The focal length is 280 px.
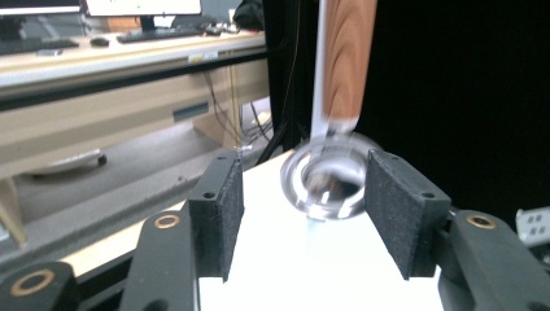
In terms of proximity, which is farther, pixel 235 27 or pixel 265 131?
pixel 265 131

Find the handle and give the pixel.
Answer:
(348, 58)

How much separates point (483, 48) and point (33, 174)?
2.24 metres

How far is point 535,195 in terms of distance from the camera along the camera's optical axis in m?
0.94

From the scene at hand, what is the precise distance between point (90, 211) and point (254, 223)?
50.59 inches

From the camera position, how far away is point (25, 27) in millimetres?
1462

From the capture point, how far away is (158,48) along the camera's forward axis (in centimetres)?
133.3

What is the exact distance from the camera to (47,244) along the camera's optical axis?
1224 millimetres

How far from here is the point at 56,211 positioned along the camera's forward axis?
1.40 m

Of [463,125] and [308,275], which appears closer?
[308,275]

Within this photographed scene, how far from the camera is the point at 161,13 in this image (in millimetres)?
1552

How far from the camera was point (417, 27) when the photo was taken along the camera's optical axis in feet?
3.34

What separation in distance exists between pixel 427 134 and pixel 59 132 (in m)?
1.53

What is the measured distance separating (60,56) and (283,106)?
0.97m

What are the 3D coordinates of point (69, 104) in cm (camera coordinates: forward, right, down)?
(116.8, -86.1, -21.6)

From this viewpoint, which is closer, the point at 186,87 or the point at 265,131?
the point at 186,87

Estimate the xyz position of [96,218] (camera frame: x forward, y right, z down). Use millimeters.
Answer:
(1363, -871, 306)

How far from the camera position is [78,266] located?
438mm
